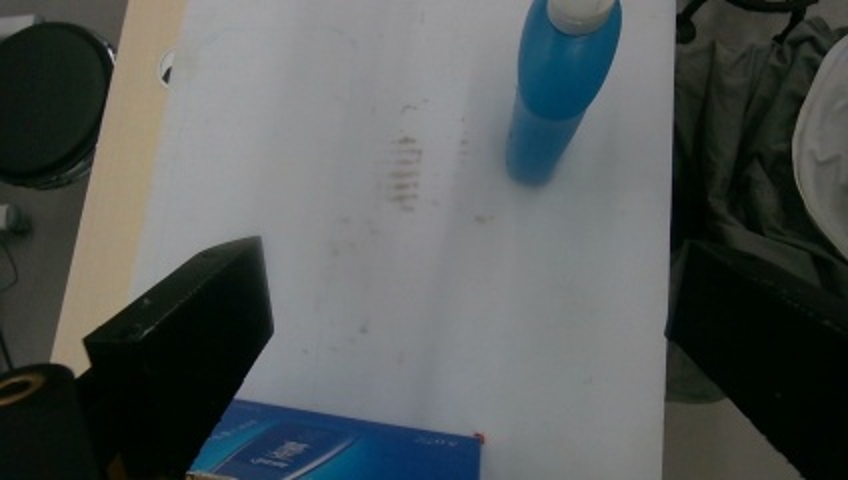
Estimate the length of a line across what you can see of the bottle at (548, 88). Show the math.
Real size: about 4.2 cm
Edge pixels: (519, 85), (594, 95)
Apparent size = sqrt((594 - 519)^2 + (95 - 85)^2) = 76 px
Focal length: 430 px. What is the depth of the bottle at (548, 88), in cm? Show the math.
Distance = focal length * real size / apparent size = 430 * 4.2 / 76 = 23.8 cm
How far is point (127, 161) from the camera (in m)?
0.47
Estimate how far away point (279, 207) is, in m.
0.42
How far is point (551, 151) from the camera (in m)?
0.31
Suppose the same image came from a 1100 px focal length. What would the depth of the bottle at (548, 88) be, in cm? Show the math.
Distance = focal length * real size / apparent size = 1100 * 4.2 / 76 = 60.8 cm
